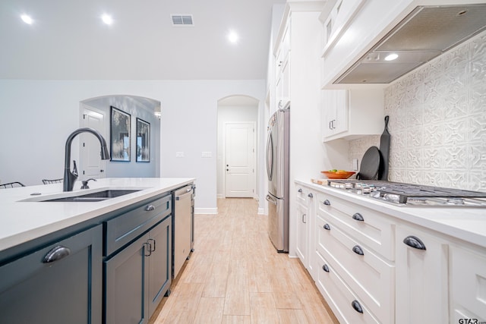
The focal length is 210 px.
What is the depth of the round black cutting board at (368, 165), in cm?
185.0
